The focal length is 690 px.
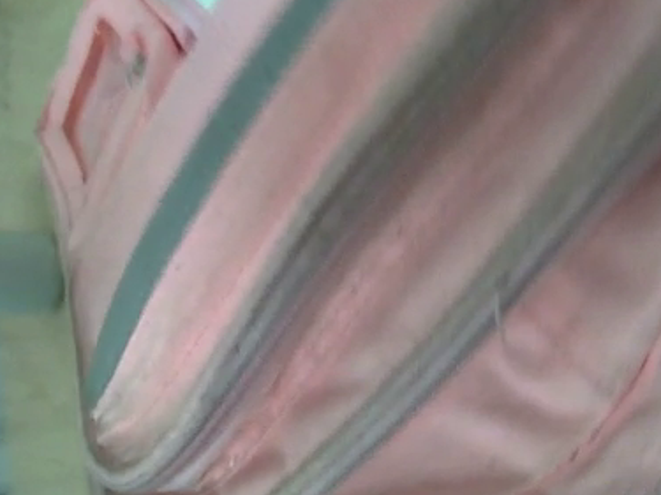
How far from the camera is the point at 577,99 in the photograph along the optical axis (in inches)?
5.92

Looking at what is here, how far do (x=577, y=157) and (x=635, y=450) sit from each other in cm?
6.9

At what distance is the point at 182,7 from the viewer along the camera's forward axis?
295 mm

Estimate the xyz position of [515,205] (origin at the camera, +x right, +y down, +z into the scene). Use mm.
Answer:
(41, -9, 154)

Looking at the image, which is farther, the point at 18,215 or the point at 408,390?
the point at 18,215

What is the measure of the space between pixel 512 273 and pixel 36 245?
1.725 ft

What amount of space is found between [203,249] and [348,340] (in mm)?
44

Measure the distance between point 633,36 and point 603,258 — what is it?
0.157ft

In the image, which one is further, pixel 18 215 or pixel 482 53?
pixel 18 215

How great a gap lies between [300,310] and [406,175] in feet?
0.138

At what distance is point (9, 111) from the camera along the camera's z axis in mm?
705

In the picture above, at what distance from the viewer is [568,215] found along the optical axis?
0.152 m

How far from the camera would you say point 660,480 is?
0.156 metres

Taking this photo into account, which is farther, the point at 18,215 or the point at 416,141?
the point at 18,215

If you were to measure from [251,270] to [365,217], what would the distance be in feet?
0.101

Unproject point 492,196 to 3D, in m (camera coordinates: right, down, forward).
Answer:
(0.037, -0.011, 0.157)

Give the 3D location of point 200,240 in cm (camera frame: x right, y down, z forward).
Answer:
(-3.4, -0.2, 17.8)

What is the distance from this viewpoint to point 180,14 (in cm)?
29.7

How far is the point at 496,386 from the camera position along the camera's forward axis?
0.167 m

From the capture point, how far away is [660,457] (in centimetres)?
15.5

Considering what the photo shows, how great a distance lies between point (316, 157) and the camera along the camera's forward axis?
0.162 meters
